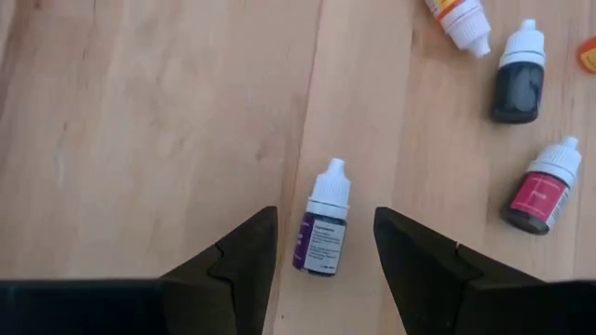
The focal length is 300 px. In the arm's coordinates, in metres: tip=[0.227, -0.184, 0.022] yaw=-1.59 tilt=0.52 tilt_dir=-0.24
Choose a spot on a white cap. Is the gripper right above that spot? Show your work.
White cap: pixel (330, 191)
Spot straight below the gripper: (319, 222)
Error right in the image ≈ 0.006 m
Error up in the image ≈ 0.013 m
Image right, in the arm's axes = (cos(yaw), sin(yaw)) = (cos(-1.59), sin(-1.59)) = (-0.019, -1.000)
Image up, in the arm's axes = (-sin(yaw), cos(yaw)) = (1.000, -0.019)
Move = error right * image right + error up * image up = 0.006 * (-0.019, -1.000) + 0.013 * (1.000, -0.019) = (0.013, -0.006) m
Goal = tip + move = (0.227, -0.184) + (0.013, -0.006) = (0.240, -0.190) m
Length of the move = sqrt(0.013^2 + (-0.006)^2) = 0.014 m
Lined up (within 0.02 m)? 0.014 < 0.02, so yes
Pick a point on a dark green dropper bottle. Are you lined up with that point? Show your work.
Dark green dropper bottle: pixel (519, 79)
Spot straight below the gripper: (319, 222)
Error right in the image ≈ 0.094 m
Error up in the image ≈ 0.065 m
Image right, in the arm's axes = (cos(yaw), sin(yaw)) = (cos(-1.59), sin(-1.59)) = (-0.019, -1.000)
Image up, in the arm's axes = (-sin(yaw), cos(yaw)) = (1.000, -0.019)
Move = error right * image right + error up * image up = 0.094 * (-0.019, -1.000) + 0.065 * (1.000, -0.019) = (0.063, -0.095) m
Goal = tip + move = (0.227, -0.184) + (0.063, -0.095) = (0.290, -0.279) m
Length of the move = sqrt(0.063^2 + (-0.095)^2) = 0.114 m
Lined up (within 0.02 m)? 0.114 >= 0.02, so no
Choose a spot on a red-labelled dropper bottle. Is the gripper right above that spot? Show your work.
Red-labelled dropper bottle: pixel (542, 187)
Spot straight below the gripper: (319, 222)
Error right in the image ≈ 0.102 m
Error up in the image ≈ 0.015 m
Image right, in the arm's axes = (cos(yaw), sin(yaw)) = (cos(-1.59), sin(-1.59)) = (-0.019, -1.000)
Image up, in the arm's axes = (-sin(yaw), cos(yaw)) = (1.000, -0.019)
Move = error right * image right + error up * image up = 0.102 * (-0.019, -1.000) + 0.015 * (1.000, -0.019) = (0.013, -0.102) m
Goal = tip + move = (0.227, -0.184) + (0.013, -0.102) = (0.240, -0.286) m
Length of the move = sqrt(0.013^2 + (-0.102)^2) = 0.103 m
Lined up (within 0.02 m)? 0.103 >= 0.02, so no
